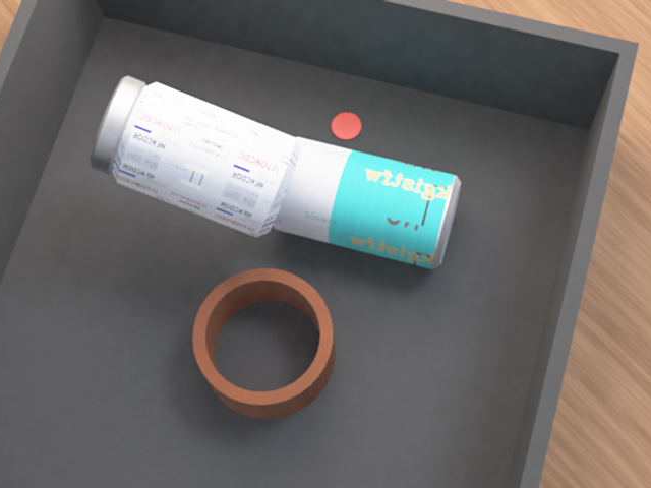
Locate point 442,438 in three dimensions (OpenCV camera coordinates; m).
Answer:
(0.079, 0.131, 0.801)

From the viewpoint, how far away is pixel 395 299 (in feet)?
2.74

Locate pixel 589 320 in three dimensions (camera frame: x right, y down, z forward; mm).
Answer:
(183, 53, 826)

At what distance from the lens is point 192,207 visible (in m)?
0.75

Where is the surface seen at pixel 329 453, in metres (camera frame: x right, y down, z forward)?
(0.002, 0.141, 0.800)

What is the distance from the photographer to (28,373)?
828mm

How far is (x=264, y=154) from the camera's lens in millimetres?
734

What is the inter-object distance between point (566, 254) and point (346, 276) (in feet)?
0.51

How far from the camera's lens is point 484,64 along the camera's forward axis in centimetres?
82.3

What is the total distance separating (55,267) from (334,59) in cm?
25.4

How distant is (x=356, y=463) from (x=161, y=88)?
27.9 centimetres

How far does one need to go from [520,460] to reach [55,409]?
32.0 cm

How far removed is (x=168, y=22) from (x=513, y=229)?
302 millimetres

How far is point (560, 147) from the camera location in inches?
34.13

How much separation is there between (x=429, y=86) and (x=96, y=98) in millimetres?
251

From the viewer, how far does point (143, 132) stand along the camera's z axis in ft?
2.37

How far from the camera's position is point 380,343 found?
2.704ft

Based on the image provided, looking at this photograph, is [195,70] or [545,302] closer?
[545,302]

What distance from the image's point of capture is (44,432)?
2.668ft
